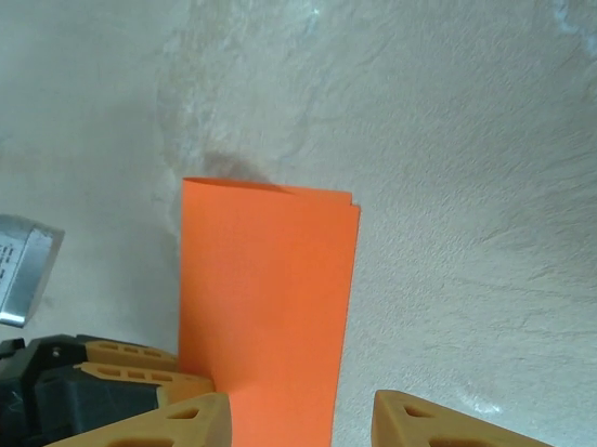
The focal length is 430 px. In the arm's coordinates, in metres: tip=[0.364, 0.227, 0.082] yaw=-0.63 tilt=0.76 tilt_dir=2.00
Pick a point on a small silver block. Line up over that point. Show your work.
Small silver block: at (10, 271)
Going straight down, the gripper lands at: (435, 336)
Error right in the picture ≈ -0.142 m
Error up in the picture ≈ 0.018 m
Picture right, in the arm's axes = (cos(yaw), sin(yaw)) = (cos(-0.63), sin(-0.63)) = (0.808, -0.589)
Picture up, in the arm's axes = (-sin(yaw), cos(yaw)) = (0.589, 0.808)
Move = error right × picture right + error up × picture up = -0.142 × (0.808, -0.589) + 0.018 × (0.589, 0.808) = (-0.104, 0.098) m
Target = tip + move = (0.364, 0.227) + (-0.104, 0.098) = (0.260, 0.325) m
Distance to move = √((-0.104)² + 0.098²) = 0.143 m
Lined up before moving (within 0.02 m)? 0.143 ≥ 0.02, so no
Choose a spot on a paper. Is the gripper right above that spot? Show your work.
Paper: at (270, 281)
Going straight down, the gripper lands at: (435, 336)
Error right in the picture ≈ -0.076 m
Error up in the picture ≈ 0.010 m
Picture right, in the arm's axes = (cos(yaw), sin(yaw)) = (cos(-0.63), sin(-0.63)) = (0.808, -0.589)
Picture up, in the arm's axes = (-sin(yaw), cos(yaw)) = (0.589, 0.808)
Move = error right × picture right + error up × picture up = -0.076 × (0.808, -0.589) + 0.010 × (0.589, 0.808) = (-0.056, 0.053) m
Target = tip + move = (0.364, 0.227) + (-0.056, 0.053) = (0.308, 0.280) m
Distance to move = √((-0.056)² + 0.053²) = 0.077 m
Lined up (within 0.02 m)? 0.077 ≥ 0.02, so no
